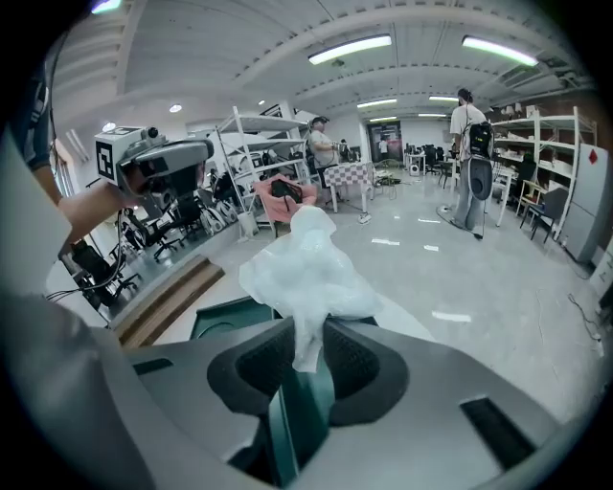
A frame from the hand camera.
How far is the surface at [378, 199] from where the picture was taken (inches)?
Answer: Close to 141.7 inches.
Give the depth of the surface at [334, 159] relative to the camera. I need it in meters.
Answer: Somewhere near 2.971 meters.
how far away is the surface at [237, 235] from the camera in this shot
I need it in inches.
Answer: Close to 132.4 inches.
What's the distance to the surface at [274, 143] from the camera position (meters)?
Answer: It's about 3.003 meters away.
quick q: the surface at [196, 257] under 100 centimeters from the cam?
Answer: no
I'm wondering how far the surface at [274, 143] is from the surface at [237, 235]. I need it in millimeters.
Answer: Looks like 2440 millimeters.
